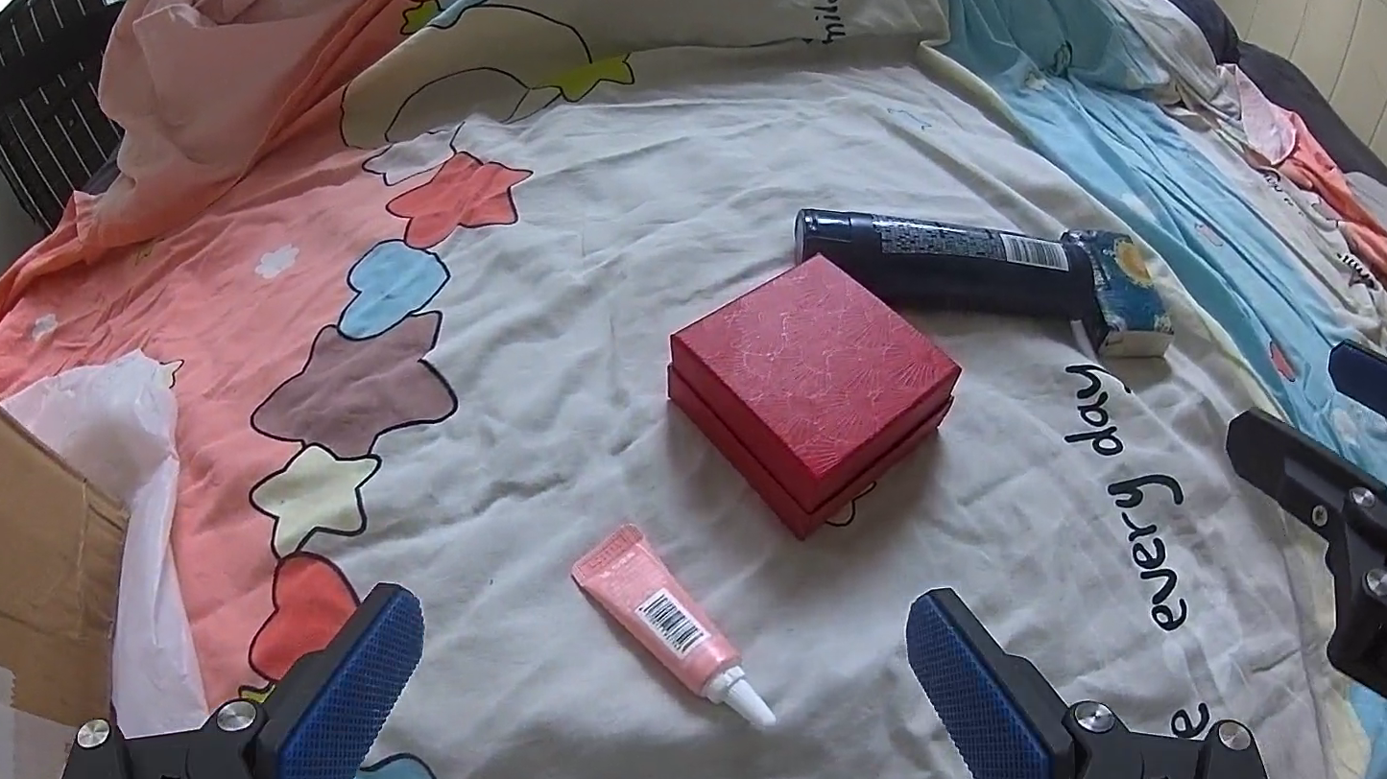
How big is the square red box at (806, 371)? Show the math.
Real size ≈ 7.1 cm
Edge pixels: (739, 297), (890, 465)
Size in the image = √((890 - 739)² + (465 - 297)²) = 226 px
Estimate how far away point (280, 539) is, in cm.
18.1
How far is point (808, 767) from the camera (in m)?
0.14
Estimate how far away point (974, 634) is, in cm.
8.8
